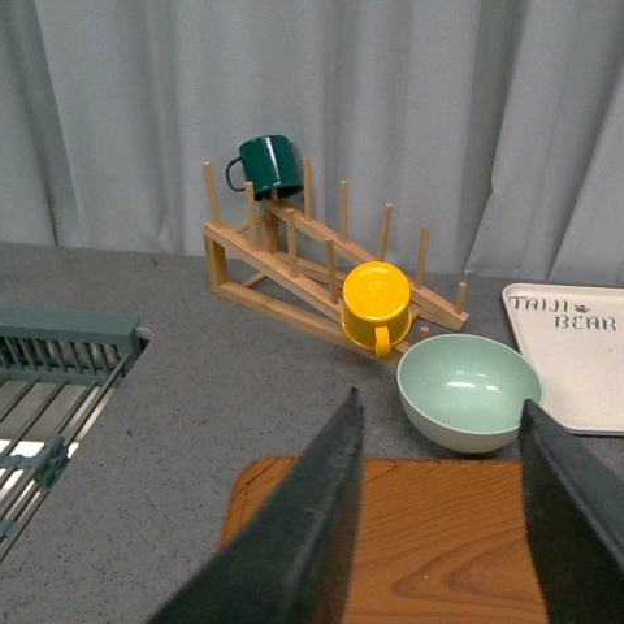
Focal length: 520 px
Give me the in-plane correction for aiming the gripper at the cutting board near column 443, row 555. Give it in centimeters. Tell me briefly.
Shift 3.3 centimetres right and 27.9 centimetres down.
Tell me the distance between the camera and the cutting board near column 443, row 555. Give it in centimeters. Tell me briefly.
Somewhere near 38.6 centimetres.
